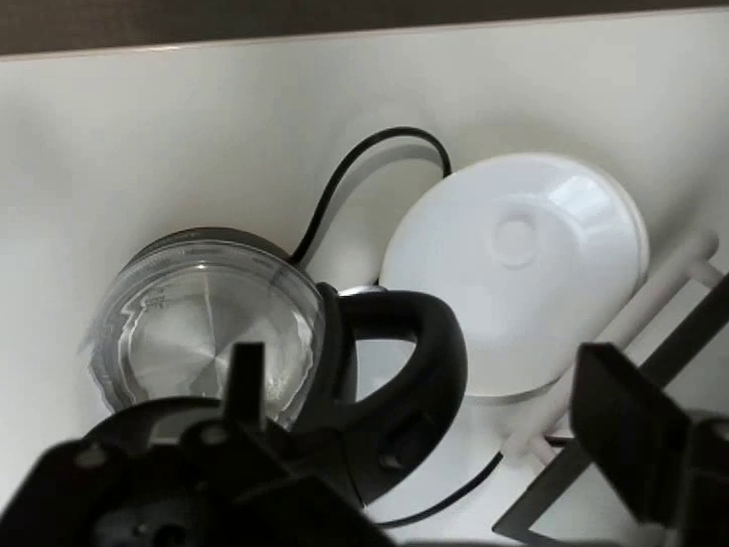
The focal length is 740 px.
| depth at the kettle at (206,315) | 17.6 in |
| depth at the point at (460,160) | 18.5 in |
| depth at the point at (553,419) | 20.6 in |
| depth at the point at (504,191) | 18.5 in |
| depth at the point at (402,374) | 13.9 in |
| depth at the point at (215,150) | 17.7 in |
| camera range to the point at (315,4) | 49.0 in |
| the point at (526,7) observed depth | 50.5 in |
